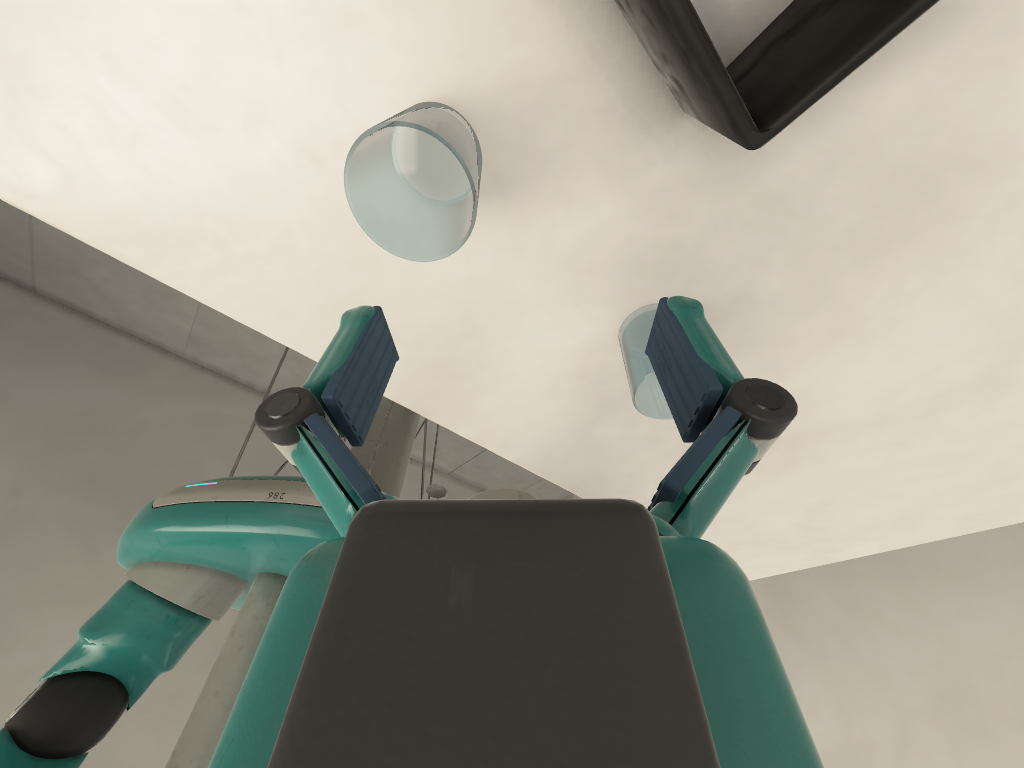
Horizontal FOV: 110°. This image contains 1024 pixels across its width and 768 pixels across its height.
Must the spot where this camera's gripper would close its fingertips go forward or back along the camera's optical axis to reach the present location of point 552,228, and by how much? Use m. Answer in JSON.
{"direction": "forward", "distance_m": 0.177}

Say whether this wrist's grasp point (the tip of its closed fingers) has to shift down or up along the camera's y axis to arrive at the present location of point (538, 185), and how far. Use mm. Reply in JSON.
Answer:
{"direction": "up", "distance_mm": 137}

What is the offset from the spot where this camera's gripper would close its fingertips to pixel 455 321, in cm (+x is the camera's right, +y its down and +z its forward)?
(-6.2, -4.5, 24.8)

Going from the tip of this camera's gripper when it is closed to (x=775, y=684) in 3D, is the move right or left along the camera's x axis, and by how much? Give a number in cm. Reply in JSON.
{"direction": "right", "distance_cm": 2.8}

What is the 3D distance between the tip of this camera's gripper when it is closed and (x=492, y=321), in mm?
253

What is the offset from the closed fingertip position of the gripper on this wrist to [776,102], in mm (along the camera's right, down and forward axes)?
(129, -119, 45)

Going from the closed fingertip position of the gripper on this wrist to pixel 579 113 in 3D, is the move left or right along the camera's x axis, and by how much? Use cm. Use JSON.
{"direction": "right", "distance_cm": 4.5}

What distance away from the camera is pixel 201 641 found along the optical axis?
113.7 centimetres

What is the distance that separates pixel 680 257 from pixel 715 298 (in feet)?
0.210

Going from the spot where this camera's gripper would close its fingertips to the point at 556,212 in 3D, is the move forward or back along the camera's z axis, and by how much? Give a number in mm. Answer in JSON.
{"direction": "forward", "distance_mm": 168}

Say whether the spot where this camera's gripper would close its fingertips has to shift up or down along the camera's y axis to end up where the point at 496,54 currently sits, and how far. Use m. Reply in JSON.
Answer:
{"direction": "up", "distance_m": 0.192}

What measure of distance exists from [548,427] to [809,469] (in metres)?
0.431

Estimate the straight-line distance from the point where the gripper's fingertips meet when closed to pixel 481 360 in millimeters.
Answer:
290

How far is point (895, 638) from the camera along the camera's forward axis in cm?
105.7

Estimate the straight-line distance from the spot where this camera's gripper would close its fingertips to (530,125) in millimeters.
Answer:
207

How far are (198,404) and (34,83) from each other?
1.562 metres

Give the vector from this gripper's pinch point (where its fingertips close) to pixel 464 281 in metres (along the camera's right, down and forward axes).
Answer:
(-0.049, -0.078, 0.215)

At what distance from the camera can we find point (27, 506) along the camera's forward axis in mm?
1043

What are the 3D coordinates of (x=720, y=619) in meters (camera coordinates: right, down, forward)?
(0.027, 0.030, 0.047)

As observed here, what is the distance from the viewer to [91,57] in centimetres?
23.8
